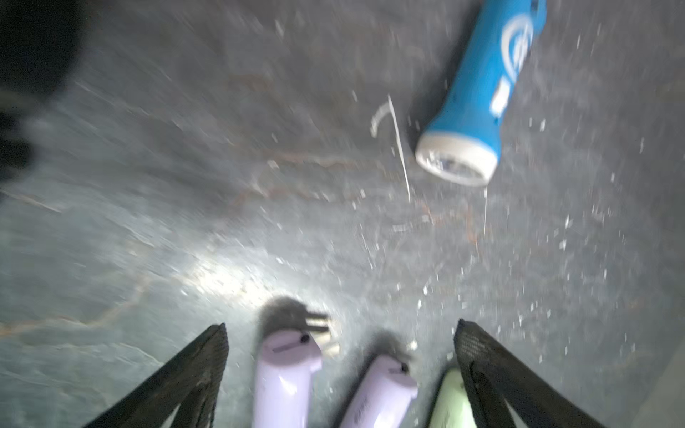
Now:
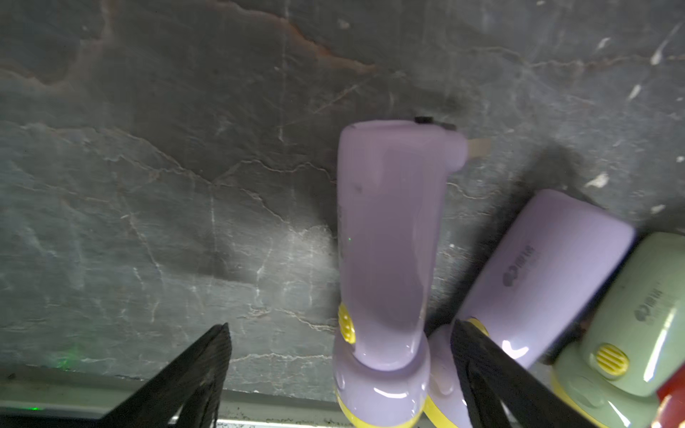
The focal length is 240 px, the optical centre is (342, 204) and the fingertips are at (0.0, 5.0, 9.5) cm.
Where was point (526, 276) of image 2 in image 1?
[364, 418]
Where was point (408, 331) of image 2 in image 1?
out of view
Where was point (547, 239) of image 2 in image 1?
[373, 396]
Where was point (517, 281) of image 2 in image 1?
[360, 421]
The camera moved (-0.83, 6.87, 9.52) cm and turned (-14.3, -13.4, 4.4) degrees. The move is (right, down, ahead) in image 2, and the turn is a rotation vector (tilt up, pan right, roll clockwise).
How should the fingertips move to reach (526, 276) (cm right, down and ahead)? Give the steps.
Same point in image 1: (364, 418)
Lens distortion: small
Without the rotation = (364, 418) rotated by (14.3, 13.4, -4.4) degrees = (427, 332)
Disparity in x = 427 − 526 = -99 px
Pixels from centre = 427 − 342 = 85 px
Depth = (focal length × move right − pixels from centre × move ahead) / disparity = (240 × (-0.83) − 85 × 9.52) / (-99) = (-199.2 − 809.2) / (-99) = -1008.4 / (-99) = 10.2 cm
Right of the camera ≈ 7.8 cm
Down from the camera ≈ 2.9 cm
Offset = (right, down, depth) − fingertips = (7.8, 2.9, 10.2) − (0.0, 5.0, 9.5) = (7.8, -2.1, 0.7) cm
If I closed now, would that point be between the fingertips? no
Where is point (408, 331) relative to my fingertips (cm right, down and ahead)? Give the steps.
Same point in image 1: out of view, so can't triangulate
Estimated depth ≈ 9.6 cm
Right of the camera ≈ 2.7 cm
Down from the camera ≈ 4.8 cm
Offset = (right, down, depth) − fingertips = (2.7, 4.8, 9.6) − (0.0, 5.0, 9.5) = (2.7, -0.2, 0.1) cm
If I closed now, would that point be between the fingertips? maybe
